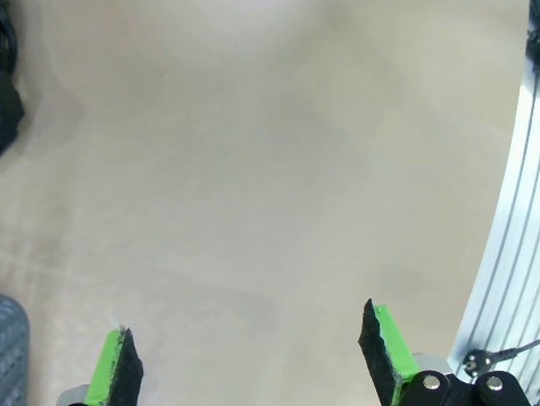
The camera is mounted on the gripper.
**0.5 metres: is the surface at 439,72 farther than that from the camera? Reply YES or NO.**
NO

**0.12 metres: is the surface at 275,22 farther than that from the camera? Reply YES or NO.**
YES

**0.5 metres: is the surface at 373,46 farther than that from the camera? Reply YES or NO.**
NO

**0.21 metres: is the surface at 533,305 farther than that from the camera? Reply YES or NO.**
YES

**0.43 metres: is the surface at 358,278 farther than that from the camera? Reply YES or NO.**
NO

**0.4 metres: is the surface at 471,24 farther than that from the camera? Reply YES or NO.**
NO

